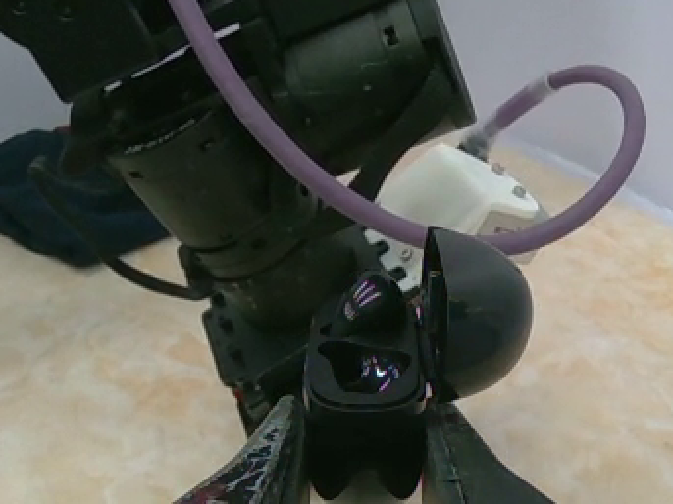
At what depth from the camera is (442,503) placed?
10.7cm

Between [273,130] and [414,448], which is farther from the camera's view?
[273,130]

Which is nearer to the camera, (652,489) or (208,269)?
(208,269)

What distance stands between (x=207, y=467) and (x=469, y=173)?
20.4 cm

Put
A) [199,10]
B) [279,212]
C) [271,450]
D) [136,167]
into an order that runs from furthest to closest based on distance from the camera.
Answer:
[279,212] > [136,167] > [199,10] > [271,450]

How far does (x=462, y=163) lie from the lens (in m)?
0.322

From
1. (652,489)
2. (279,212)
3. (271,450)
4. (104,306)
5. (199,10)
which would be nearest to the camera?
(271,450)

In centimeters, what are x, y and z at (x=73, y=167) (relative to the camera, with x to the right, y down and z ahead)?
(-9.1, -2.9, 27.7)

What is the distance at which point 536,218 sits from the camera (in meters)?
0.322

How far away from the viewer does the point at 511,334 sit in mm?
128

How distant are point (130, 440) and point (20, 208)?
9.69 inches

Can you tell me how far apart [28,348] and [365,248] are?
10.15 inches

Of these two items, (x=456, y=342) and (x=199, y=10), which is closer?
(x=456, y=342)

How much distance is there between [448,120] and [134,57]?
3.97 inches

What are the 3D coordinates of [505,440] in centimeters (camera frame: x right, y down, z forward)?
(9.6, 10.7, 42.4)

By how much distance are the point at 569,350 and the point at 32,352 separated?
34.4 centimetres

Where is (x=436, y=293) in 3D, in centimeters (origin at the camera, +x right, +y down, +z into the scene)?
(1.7, 0.7, 13.2)

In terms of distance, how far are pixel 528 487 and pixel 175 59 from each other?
0.208 m

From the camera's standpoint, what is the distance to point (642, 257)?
0.636 m

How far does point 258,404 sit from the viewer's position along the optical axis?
31.5 cm

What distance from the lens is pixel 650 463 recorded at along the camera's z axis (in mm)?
412

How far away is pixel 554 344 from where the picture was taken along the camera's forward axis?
0.514 m

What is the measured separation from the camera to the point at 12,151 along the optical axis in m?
0.645
